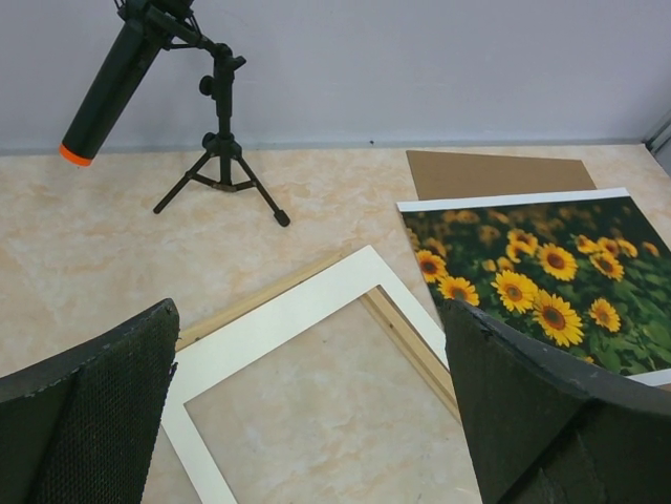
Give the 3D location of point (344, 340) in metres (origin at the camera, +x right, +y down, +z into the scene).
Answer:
(0.009, 0.099, 0.508)

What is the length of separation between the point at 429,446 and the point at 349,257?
23.0cm

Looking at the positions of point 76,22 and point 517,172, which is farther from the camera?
point 517,172

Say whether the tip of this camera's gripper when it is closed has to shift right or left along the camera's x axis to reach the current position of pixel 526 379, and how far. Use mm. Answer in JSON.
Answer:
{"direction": "right", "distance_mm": 47}

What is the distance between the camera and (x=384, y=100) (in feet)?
2.178

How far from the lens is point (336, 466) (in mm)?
433

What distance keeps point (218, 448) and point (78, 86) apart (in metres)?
0.458

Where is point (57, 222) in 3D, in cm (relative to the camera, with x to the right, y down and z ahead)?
(-33.6, -3.6, 52.6)

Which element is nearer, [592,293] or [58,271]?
[58,271]

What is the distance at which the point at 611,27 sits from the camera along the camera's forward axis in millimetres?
645

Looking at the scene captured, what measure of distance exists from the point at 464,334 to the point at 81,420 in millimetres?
97

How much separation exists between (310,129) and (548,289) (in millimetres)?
398

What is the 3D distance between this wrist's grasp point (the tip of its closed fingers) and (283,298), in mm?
375

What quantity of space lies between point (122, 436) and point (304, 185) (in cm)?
54.6

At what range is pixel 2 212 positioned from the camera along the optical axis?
0.520m

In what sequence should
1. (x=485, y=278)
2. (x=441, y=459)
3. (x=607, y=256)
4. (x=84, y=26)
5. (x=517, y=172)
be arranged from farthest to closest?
(x=517, y=172) → (x=607, y=256) → (x=485, y=278) → (x=84, y=26) → (x=441, y=459)

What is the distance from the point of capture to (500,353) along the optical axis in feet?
0.346

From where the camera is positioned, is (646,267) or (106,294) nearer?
(106,294)

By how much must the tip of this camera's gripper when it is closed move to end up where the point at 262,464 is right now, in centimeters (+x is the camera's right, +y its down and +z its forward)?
(-6.1, 18.0, 27.2)

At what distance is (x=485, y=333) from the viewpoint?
0.377 feet

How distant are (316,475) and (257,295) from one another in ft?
0.646

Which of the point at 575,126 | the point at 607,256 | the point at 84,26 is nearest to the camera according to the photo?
the point at 84,26

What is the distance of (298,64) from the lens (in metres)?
0.588

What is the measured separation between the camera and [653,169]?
79.4cm

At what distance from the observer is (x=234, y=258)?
54.2 cm

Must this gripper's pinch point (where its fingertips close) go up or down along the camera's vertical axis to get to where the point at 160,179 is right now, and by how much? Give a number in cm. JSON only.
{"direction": "up", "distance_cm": 11.7}

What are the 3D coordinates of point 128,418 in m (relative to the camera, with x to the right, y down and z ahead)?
(-0.049, 0.040, 0.105)
